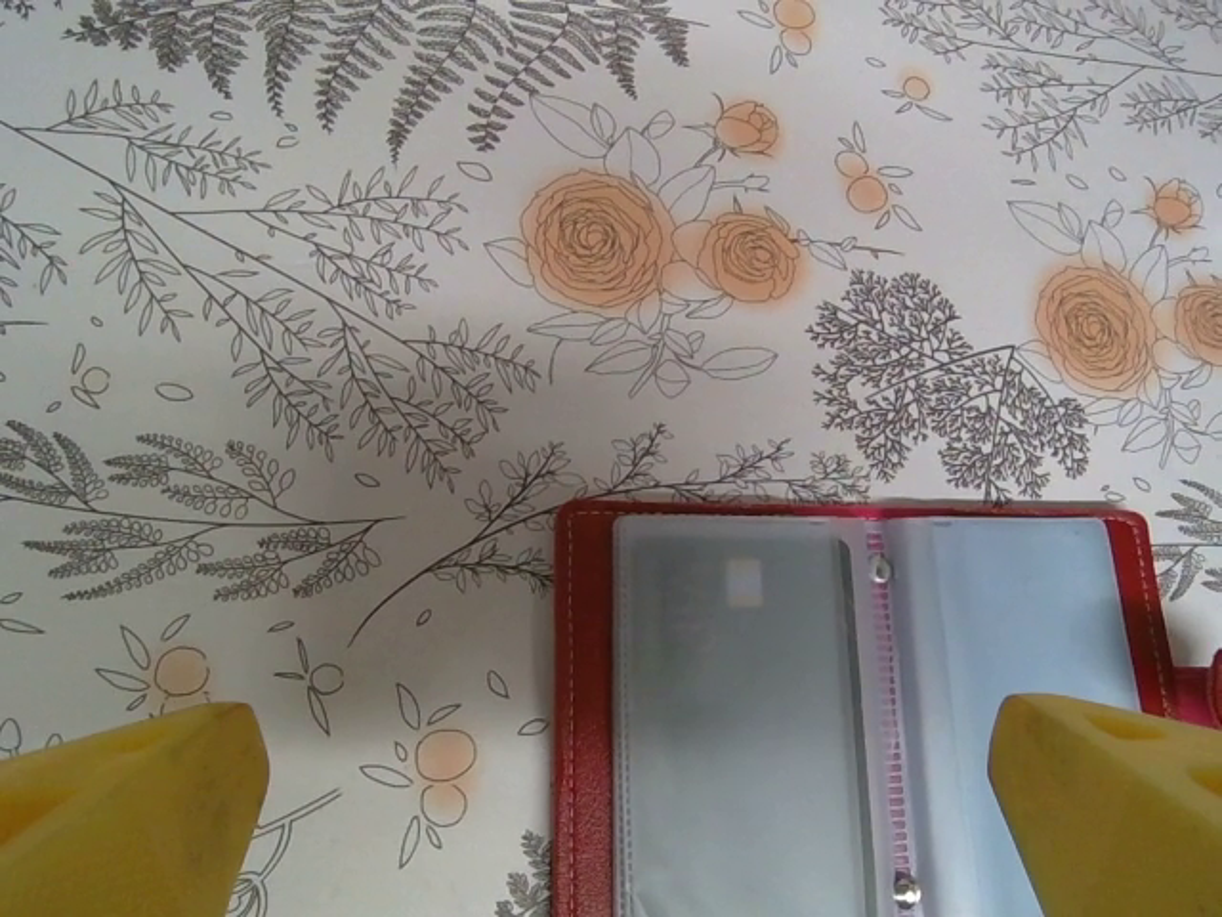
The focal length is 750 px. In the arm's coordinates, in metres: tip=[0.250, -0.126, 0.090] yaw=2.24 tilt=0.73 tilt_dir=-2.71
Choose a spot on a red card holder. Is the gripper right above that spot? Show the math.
Red card holder: pixel (1186, 696)
Spot straight below the gripper: (561, 698)
Gap right in the image ≈ 0.161 m
Gap up in the image ≈ -0.004 m
Image right, in the arm's axes = (cos(yaw), sin(yaw)) = (cos(2.24), sin(2.24)) = (-0.620, 0.784)
Image up, in the arm's axes = (-sin(yaw), cos(yaw)) = (-0.784, -0.620)
Move = gap right × image right + gap up × image up = 0.161 × (-0.620, 0.784) + (-0.004) × (-0.784, -0.620) = (-0.097, 0.129) m
Target = tip + move = (0.250, -0.126) + (-0.097, 0.129) = (0.153, 0.003) m
Length of the move = √((-0.097)² + 0.129²) = 0.161 m
Lined up (within 0.02 m)? 0.161 ≥ 0.02, so no
